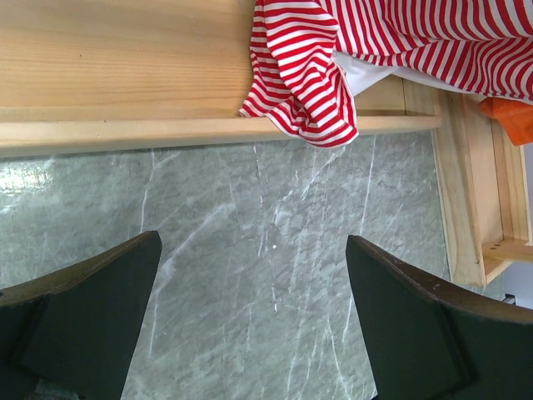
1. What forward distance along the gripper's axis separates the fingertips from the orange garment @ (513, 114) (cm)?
21.9 centimeters.
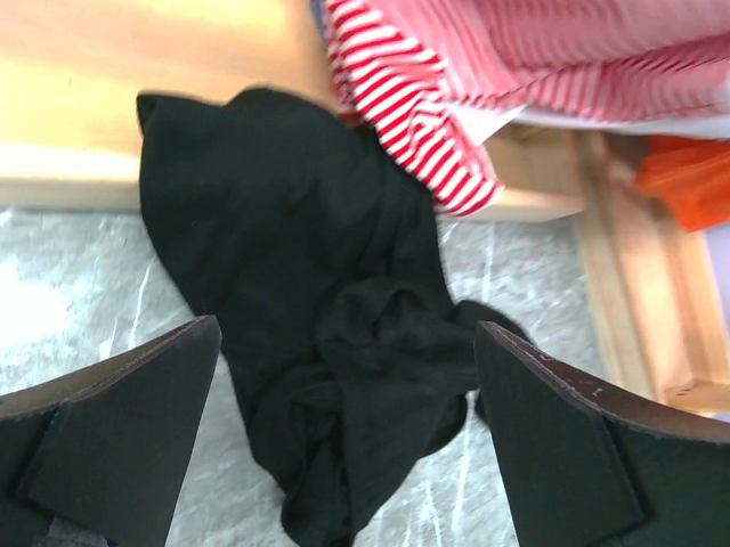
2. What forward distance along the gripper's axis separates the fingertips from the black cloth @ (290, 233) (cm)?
12.3 centimeters.
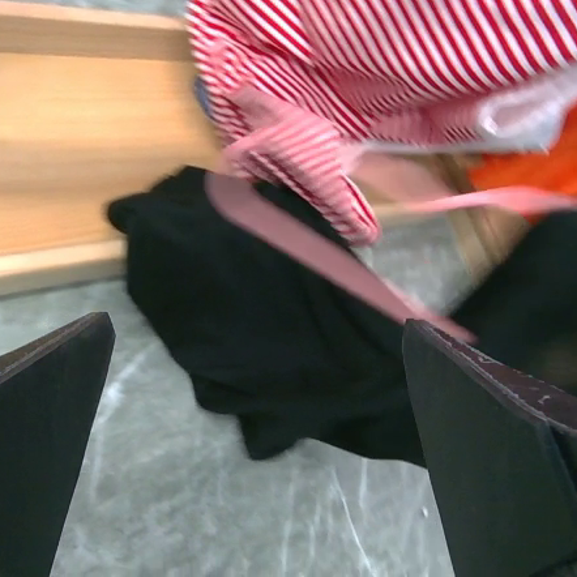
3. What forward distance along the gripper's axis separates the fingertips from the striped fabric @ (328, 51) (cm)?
31.3 centimeters.
